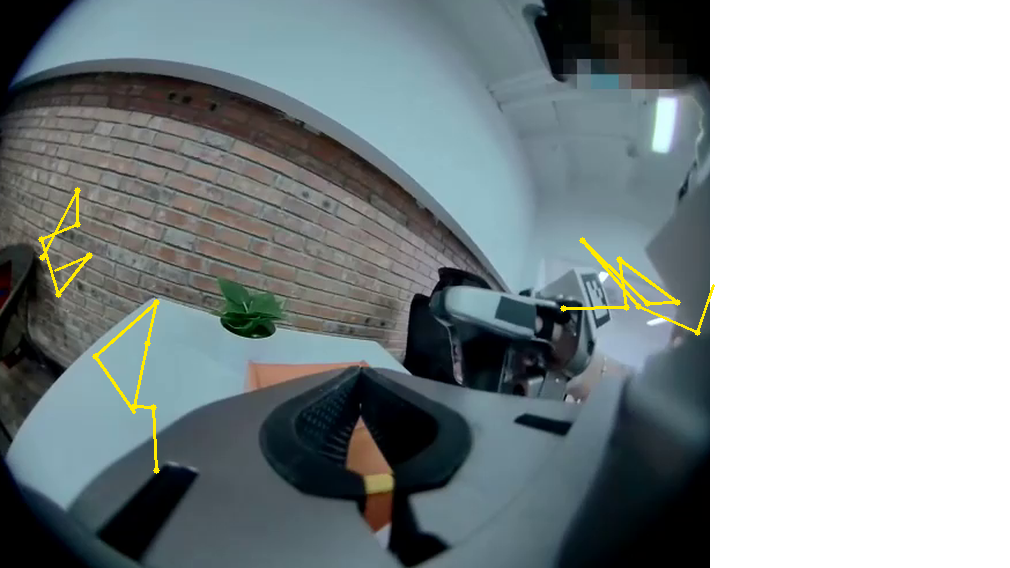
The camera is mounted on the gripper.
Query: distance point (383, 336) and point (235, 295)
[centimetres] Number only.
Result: 83.0
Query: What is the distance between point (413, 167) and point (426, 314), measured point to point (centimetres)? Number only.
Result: 64.9
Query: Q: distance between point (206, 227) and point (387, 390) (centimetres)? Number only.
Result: 69.2
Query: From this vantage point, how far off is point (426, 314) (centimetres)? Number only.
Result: 76.8
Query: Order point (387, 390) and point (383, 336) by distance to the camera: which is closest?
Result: point (387, 390)
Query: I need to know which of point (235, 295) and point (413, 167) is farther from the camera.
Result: point (413, 167)
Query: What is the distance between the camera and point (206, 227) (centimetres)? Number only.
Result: 47.2
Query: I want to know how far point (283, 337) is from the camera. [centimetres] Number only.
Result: 50.3
